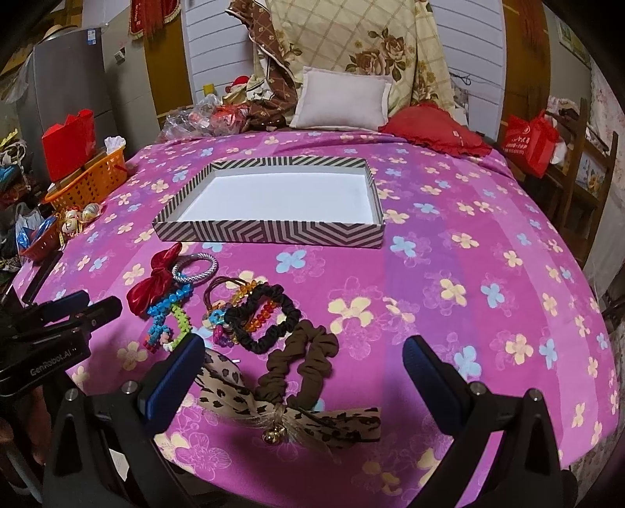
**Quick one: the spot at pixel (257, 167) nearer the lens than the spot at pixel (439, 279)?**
no

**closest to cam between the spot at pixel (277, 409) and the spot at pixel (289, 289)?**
Pretty sure it's the spot at pixel (277, 409).

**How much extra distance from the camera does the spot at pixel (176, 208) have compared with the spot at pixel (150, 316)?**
0.131 metres.

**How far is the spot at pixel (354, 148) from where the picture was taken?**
It's 0.569 metres away.

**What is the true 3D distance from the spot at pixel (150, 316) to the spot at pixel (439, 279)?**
My estimate is 0.338 metres.

